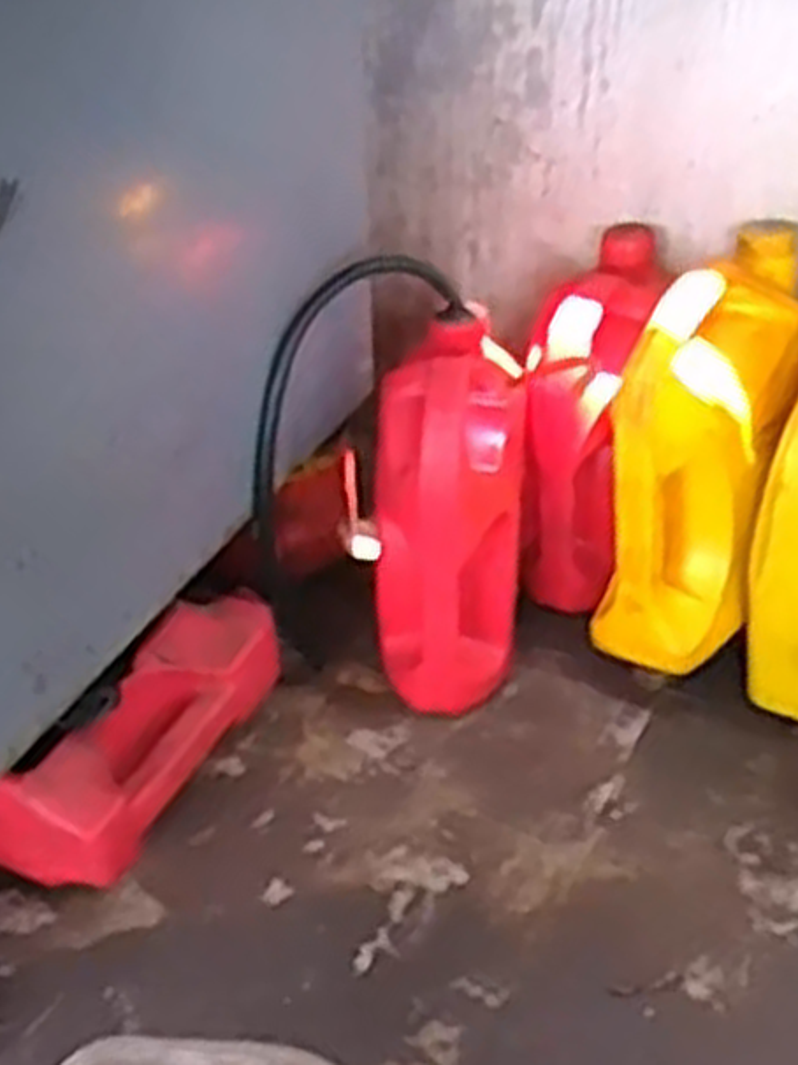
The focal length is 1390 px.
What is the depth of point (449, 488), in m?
1.09
